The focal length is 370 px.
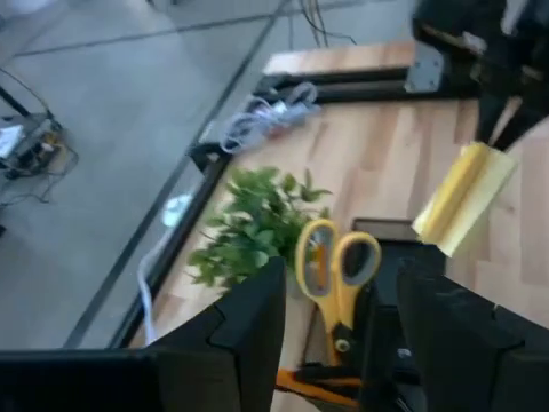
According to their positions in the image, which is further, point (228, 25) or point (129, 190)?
point (228, 25)

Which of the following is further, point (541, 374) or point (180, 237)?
point (180, 237)

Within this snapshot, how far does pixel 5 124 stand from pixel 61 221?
145.5cm

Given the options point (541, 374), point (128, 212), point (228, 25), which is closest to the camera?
point (541, 374)

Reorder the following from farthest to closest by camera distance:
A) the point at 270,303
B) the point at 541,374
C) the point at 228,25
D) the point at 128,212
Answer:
the point at 228,25 → the point at 128,212 → the point at 270,303 → the point at 541,374

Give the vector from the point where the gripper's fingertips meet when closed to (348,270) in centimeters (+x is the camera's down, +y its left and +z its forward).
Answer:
(3.6, -4.5, 21.2)

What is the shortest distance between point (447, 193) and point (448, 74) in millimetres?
389

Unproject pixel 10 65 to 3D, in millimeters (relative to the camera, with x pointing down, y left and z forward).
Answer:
(-1491, 2795, 4201)

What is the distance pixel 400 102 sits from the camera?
1.987ft

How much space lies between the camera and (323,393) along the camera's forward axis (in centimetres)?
28.6

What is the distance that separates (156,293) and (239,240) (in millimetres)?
227

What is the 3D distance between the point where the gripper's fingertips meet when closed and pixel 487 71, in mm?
217

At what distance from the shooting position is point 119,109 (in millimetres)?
2966

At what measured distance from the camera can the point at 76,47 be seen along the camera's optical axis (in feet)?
13.508

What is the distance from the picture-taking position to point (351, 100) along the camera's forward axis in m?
0.645

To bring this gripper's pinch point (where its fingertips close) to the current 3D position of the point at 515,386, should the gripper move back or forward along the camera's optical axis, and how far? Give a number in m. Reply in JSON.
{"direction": "back", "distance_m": 0.057}

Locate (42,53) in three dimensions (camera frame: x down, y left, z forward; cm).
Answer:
(-164.5, 248.3, 421.9)

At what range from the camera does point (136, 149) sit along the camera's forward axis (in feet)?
8.238

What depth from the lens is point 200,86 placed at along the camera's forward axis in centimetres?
275.7

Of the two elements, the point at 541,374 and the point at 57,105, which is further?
the point at 57,105

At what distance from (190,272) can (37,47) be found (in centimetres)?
491.4

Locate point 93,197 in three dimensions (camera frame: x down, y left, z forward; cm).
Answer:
(-5.1, 109.4, 234.8)

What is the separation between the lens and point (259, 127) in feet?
2.184

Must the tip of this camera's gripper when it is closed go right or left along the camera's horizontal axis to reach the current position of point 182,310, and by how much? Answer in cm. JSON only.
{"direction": "left", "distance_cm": 14.3}

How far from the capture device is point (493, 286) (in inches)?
14.82

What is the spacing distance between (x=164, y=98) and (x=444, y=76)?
256.9 centimetres

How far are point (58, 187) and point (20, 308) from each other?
887 millimetres
